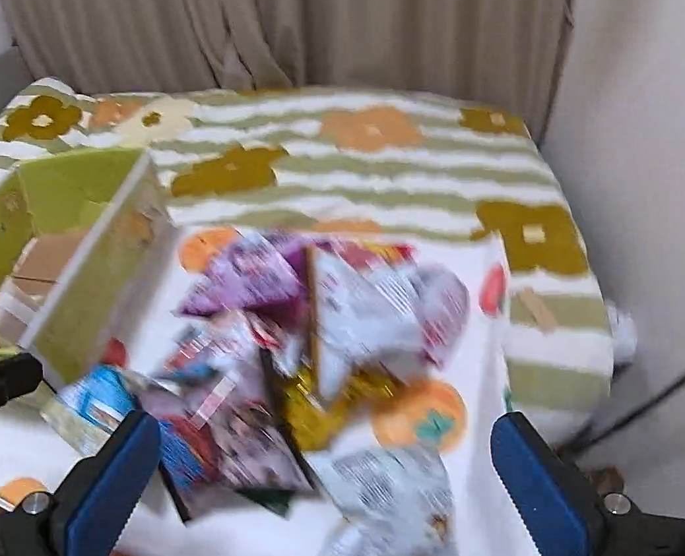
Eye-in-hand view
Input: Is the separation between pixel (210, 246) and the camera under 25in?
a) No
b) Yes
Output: b
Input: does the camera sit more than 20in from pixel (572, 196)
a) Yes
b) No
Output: a
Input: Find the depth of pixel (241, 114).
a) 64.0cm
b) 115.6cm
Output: b
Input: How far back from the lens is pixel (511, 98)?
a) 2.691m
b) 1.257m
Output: b
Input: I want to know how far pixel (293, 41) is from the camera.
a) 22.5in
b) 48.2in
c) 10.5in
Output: b
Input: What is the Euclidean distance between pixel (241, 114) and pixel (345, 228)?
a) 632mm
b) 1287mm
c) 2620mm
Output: a
